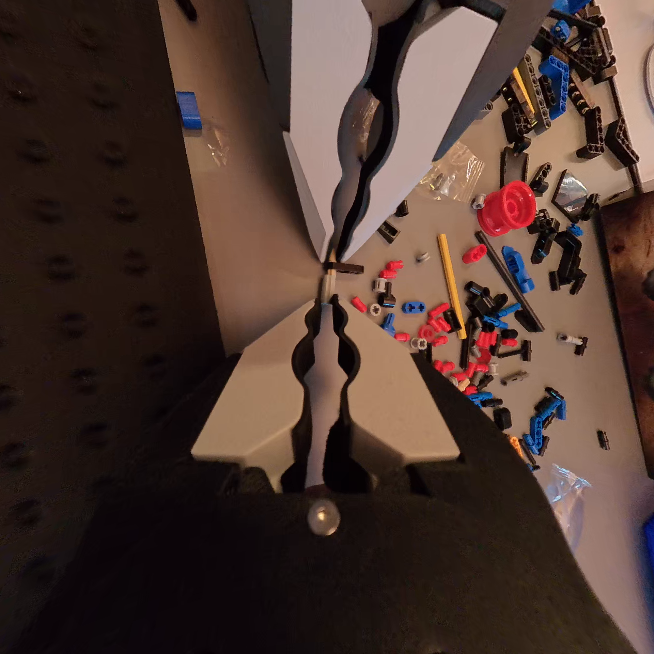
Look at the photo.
Q: Depth of point column 361, row 100 from the viewer? Give it in mm. Leave out the unit.
A: 166
Q: Which is nearer to us in this shot, point column 594, row 39 or point column 22, row 430?
A: point column 22, row 430
Q: What's the camera depth reading for point column 268, row 294? Give it in mm. Leave out the unit.
A: 147
Q: Tell me how far into the scene point column 28, row 383 sits, measured from the camera. Give it in mm. Leave out the unit.
A: 98
Q: What distance separates point column 210, row 254 from the camera? Give it in mm. Leave out the unit.
A: 138
Q: What's the spatial distance between point column 268, row 294 and point column 210, row 254? Give it in mm. Leave out the unit.
A: 34
Q: If you stretched a string from point column 594, row 39 straight to point column 361, row 100, how long would it be? Give it in mm. Leave out the unit.
A: 237
